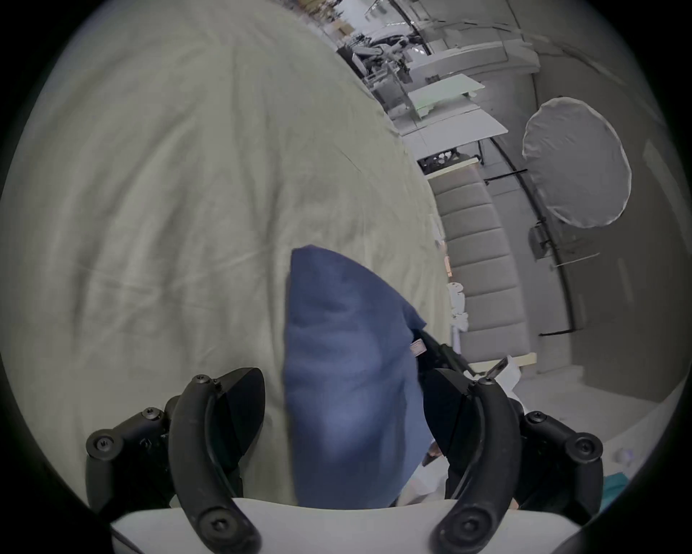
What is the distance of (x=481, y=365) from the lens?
2.338ft

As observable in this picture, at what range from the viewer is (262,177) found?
0.114 m

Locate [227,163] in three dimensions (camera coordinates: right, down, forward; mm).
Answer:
(-68, -65, 93)

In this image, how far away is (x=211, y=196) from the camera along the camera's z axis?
83 mm

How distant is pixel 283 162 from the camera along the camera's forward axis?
0.133 meters

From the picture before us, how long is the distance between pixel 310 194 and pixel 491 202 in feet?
3.801

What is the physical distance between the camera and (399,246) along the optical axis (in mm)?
322

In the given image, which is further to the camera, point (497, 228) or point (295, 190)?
point (497, 228)

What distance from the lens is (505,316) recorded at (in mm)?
742

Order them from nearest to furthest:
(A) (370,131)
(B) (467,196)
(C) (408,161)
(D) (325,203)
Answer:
(D) (325,203)
(A) (370,131)
(C) (408,161)
(B) (467,196)

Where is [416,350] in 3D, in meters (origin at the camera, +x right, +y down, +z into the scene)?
(0.084, 0.086, 0.227)

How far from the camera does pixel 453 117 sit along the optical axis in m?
2.358

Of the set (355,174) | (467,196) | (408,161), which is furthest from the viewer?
(467,196)

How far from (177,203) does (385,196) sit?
306 mm

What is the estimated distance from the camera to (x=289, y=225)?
0.420ft

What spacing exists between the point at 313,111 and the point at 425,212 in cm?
60.5

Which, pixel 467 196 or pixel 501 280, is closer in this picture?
pixel 501 280

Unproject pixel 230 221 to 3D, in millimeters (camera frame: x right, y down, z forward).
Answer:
(-59, -29, 92)

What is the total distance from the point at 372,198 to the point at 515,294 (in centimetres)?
90.5

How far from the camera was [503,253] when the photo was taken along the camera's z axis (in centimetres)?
81.3

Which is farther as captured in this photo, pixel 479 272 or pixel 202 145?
pixel 479 272

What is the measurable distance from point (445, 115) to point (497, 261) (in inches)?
129.10
